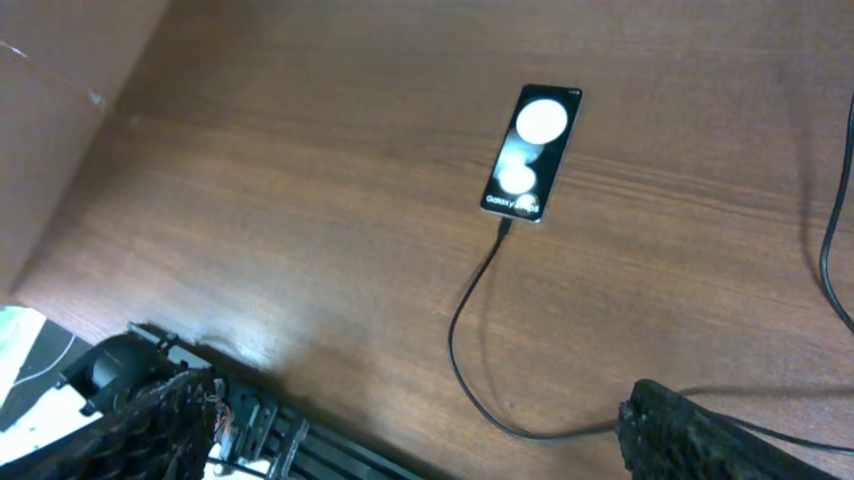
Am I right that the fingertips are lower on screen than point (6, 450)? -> No.
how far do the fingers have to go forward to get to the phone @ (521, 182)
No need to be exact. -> Approx. 16 inches.
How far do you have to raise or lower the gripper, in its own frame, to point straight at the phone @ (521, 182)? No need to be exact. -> Down: 3 inches.
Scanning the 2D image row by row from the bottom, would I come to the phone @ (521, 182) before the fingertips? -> No.
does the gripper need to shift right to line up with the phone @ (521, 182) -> Yes.
